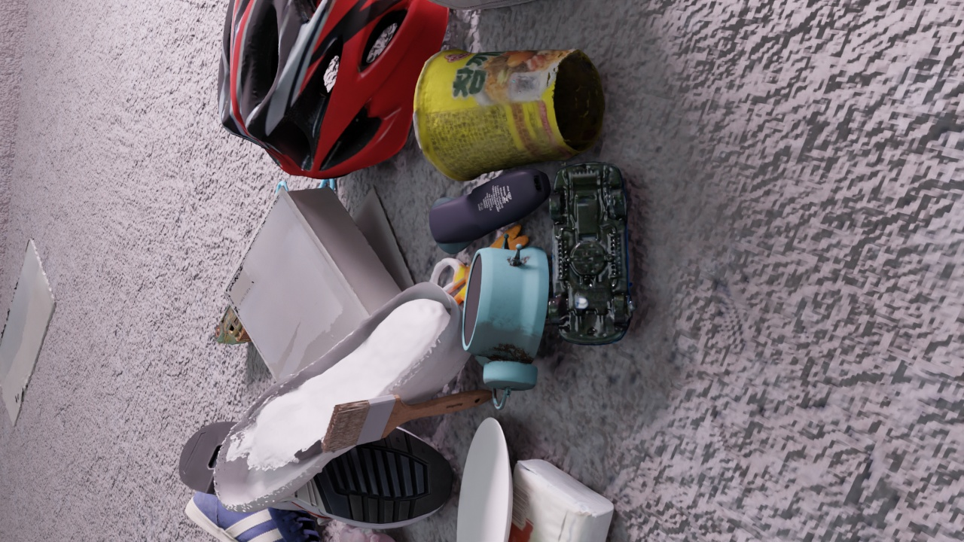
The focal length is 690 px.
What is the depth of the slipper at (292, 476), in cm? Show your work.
Edge pixels: (216, 491), (460, 312)
Physical size across the view ~ 24.3 cm
Apparent size = sqrt((460 - 216)**2 + (491 - 312)**2) = 303 px
Depth = focal length * physical size / apparent size = 690 * 24.3 / 303 = 55.3 cm
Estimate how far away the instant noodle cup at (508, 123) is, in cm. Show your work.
Edge pixels: (413, 115), (603, 115)
Physical size across the view ~ 13.5 cm
Apparent size = 603 - 413 = 190 px
Depth = focal length * physical size / apparent size = 690 * 13.5 / 190 = 49.0 cm
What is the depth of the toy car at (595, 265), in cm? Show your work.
Edge pixels: (591, 161), (591, 345)
Physical size across the view ~ 12.1 cm
Apparent size = 345 - 161 = 184 px
Depth = focal length * physical size / apparent size = 690 * 12.1 / 184 = 45.4 cm
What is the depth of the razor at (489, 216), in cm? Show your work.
Edge pixels: (432, 235), (546, 174)
Physical size across the view ~ 9.7 cm
Apparent size = sqrt((546 - 432)**2 + (235 - 174)**2) = 129 px
Depth = focal length * physical size / apparent size = 690 * 9.7 / 129 = 51.9 cm
